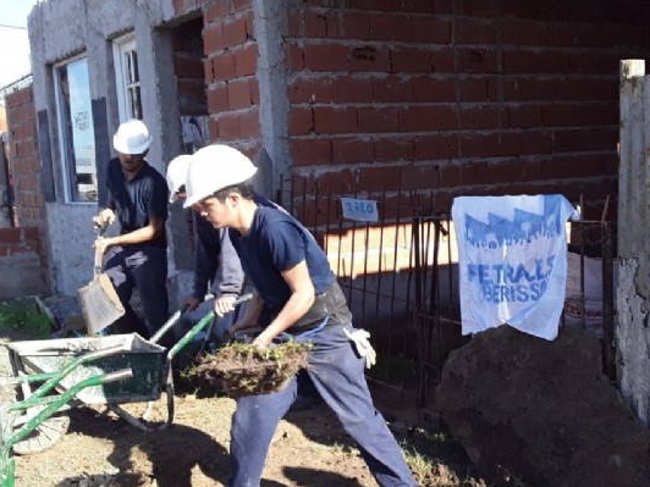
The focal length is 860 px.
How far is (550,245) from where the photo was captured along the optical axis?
442cm

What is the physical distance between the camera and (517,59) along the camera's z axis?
719cm

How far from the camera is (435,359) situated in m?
5.76

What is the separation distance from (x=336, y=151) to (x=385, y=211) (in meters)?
0.61

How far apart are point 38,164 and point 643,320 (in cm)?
967

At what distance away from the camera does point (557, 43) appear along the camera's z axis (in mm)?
7399

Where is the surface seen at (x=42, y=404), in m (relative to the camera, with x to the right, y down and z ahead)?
(-1.48, 0.85, 4.60)

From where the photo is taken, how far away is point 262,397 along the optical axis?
398cm

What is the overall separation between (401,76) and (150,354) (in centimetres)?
293

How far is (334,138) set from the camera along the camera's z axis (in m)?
6.42

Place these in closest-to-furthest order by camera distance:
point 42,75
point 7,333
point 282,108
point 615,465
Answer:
point 615,465, point 282,108, point 7,333, point 42,75

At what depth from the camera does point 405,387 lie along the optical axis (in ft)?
19.7

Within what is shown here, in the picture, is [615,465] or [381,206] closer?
[615,465]

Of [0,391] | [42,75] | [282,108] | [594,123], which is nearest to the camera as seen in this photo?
[0,391]

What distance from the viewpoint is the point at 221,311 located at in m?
4.50

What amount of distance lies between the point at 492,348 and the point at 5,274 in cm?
923

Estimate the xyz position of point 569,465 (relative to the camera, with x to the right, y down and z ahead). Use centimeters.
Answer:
(117, 106, 402)

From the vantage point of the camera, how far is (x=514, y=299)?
452 cm

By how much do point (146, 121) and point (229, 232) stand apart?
3961mm

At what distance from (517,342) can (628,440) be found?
2.71 feet

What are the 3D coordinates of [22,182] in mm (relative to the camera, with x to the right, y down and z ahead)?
(-4298, -864, 12588)

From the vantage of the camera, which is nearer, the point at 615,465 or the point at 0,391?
the point at 615,465

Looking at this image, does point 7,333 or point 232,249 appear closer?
point 232,249
